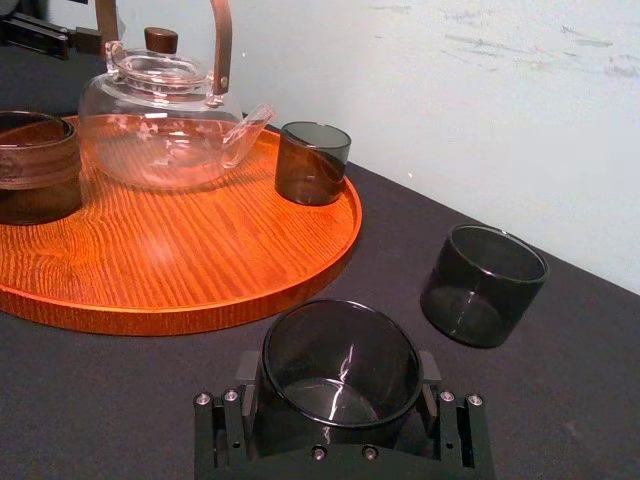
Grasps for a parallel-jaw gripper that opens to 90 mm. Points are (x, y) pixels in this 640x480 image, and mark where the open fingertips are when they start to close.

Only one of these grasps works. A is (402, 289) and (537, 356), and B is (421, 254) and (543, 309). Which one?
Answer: B

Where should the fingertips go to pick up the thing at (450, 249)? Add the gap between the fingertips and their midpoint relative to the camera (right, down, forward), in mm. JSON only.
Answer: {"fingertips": [[422, 253], [543, 313]], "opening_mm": 88, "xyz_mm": [111, 25, 276]}

